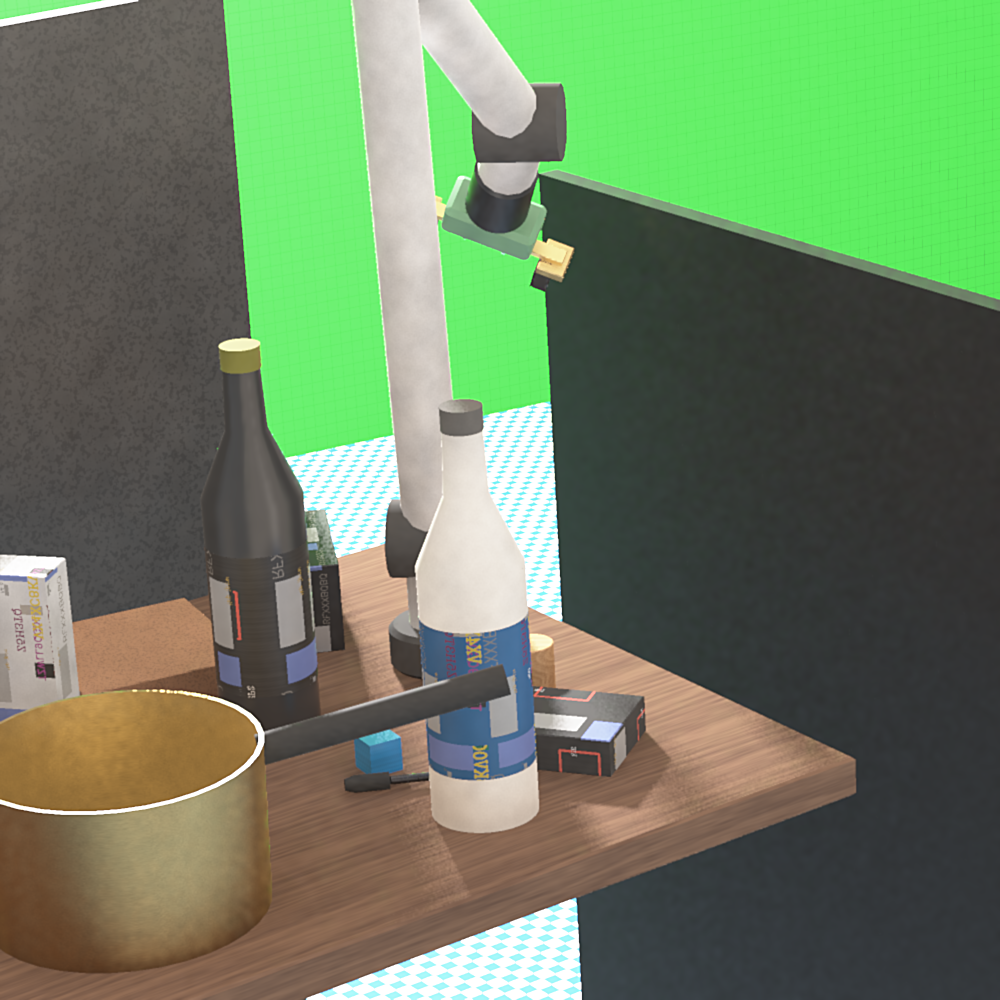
Please tell me the depth of pixel (114, 791) as seen from the camera. Report lengths in m. A rough figure will do. Answer: 2.4 meters.
The plug seen at (380, 781): less than 3.7 meters from camera? Return a boolean. Answer: true
i need the depth for the bottle seen at (258, 558)
Report lengths in m. A rough figure will do. Answer: The depth is 2.5 meters.
Now find how far pixel (850, 279) is from the bottle seen at (258, 558). Report lengths in m. A rough figure will do. Answer: approx 0.5 meters
how far the plug seen at (380, 781) from pixel (117, 666)
Report lengths in m. A rough figure will do. Answer: About 0.3 meters apart.
Report the depth value at pixel (117, 666). Report lengths in m. A rough figure will do. Answer: Around 2.6 meters.
Depth to pixel (500, 489), please. Report lengths in m. A rough figure will do. Answer: That's 5.5 meters.
Tell me the distance from the viewpoint to pixel (799, 807). Report lengths in m. A rough figure will do. Answer: Around 2.4 meters.
